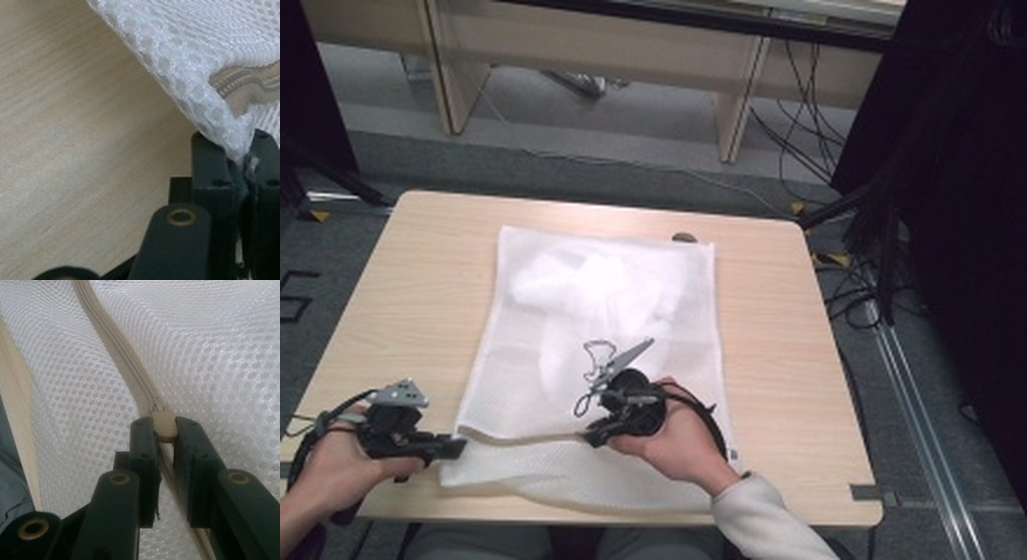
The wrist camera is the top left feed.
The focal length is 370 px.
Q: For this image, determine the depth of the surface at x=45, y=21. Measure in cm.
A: 13.5
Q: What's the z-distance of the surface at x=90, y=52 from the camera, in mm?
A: 133
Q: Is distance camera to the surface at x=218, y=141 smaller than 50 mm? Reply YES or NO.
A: NO
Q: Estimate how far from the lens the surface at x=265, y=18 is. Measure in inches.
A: 5.3
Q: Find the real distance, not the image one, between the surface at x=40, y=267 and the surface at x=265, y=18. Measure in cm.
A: 11.4
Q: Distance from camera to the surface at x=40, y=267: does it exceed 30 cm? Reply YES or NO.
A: NO
